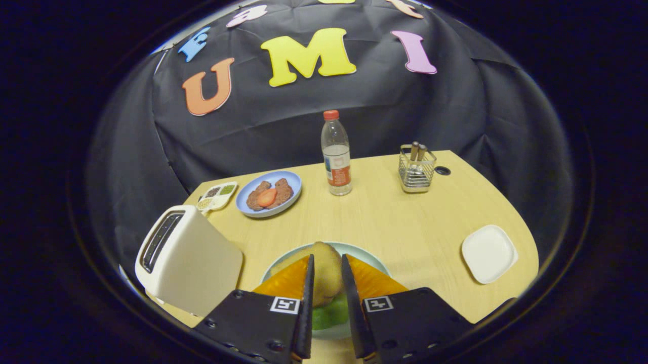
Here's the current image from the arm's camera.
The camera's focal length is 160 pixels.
(1) Can you measure the pale plate at pixel <372, 259> to the pale wood-grain worktop at pixel <384, 222>, in meters? Just the number.
Solution: 0.111
(2) Guess how far the pale plate at pixel <372, 259> is from the lens. I need it in meters. Just the number.
Solution: 0.233
(3) I'm trying to figure out if point <278, 292> or point <349, 229> is closer to the camera. Which?
Solution: point <278, 292>
(4) which is nearer, point <434, 286> or the pale wood-grain worktop at pixel <384, 222>
Solution: point <434, 286>
(5) What is the depth value of point <258, 229>, in meters? Just the number.
Solution: 0.351
(6) What is the depth value of point <385, 95>, in meters? Just the number.
Solution: 0.548
(7) Which sits further from the lens, point <293, 205> or point <400, 143>?
Solution: point <400, 143>
(8) Estimate how far point <258, 229> lies from point <385, 95> in the physical scene. I need it in meters. Just the number.
Solution: 0.706
